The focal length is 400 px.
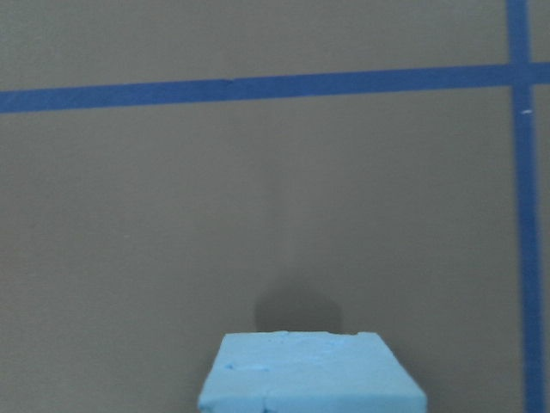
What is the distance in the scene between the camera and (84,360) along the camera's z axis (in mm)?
170

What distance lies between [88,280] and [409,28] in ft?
0.575

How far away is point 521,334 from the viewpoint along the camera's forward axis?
0.172 meters

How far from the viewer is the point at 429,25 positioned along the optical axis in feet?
0.566

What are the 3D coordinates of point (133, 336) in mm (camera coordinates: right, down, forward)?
(-60, 55, 170)

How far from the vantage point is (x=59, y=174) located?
0.171 meters

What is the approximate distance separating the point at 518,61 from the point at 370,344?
137 mm

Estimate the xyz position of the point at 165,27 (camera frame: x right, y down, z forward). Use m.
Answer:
(-0.047, -0.078, 0.172)

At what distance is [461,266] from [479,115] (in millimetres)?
66

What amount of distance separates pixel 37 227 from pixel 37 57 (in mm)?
73

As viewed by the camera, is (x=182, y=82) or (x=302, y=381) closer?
(x=302, y=381)

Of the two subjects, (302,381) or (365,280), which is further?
(365,280)

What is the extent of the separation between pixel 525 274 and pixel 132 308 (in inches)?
6.68

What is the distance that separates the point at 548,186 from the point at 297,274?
116 millimetres

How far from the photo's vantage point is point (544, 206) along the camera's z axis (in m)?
0.173

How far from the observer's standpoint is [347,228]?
171 millimetres

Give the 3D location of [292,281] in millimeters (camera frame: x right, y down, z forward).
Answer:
(8, 31, 171)

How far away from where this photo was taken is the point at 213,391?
0.108m

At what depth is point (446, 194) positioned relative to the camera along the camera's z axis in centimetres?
17.2

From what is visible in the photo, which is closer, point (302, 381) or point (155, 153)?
point (302, 381)

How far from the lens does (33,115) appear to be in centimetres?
17.1
